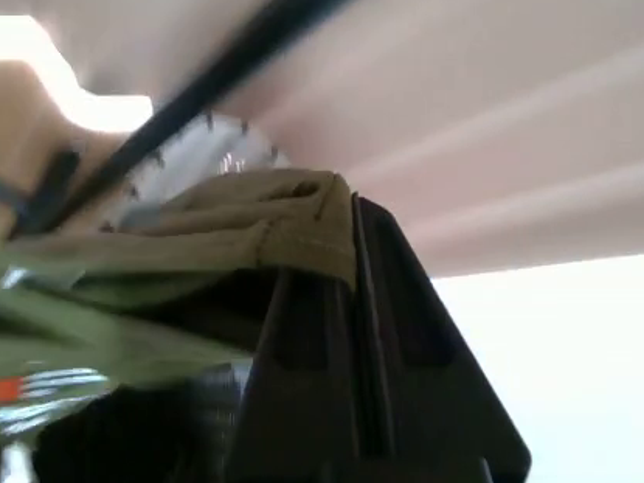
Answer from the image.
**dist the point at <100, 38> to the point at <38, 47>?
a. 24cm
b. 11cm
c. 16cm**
b

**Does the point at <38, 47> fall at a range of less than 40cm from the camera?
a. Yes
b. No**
b

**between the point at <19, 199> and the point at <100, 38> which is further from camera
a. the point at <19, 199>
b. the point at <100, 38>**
a

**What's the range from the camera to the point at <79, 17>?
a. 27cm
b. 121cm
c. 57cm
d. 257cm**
c

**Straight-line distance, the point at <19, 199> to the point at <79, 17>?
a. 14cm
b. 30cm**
b

